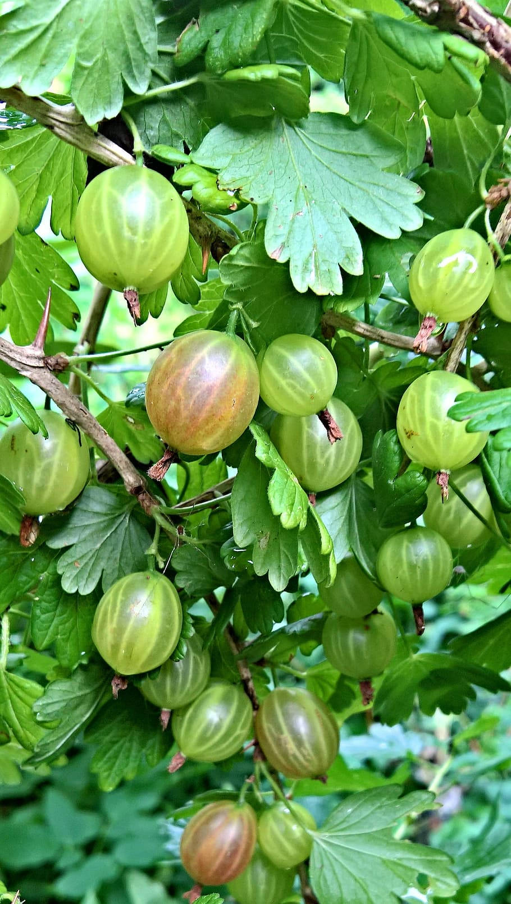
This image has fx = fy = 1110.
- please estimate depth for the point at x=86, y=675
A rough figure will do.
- 22 centimeters.
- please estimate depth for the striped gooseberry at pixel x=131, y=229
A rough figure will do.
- 18 centimeters.
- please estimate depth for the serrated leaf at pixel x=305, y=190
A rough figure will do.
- 19 centimeters.
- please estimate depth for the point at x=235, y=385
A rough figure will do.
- 18 centimeters.
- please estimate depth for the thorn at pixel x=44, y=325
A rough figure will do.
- 20 centimeters.
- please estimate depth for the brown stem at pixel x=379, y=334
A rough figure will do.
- 21 centimeters.
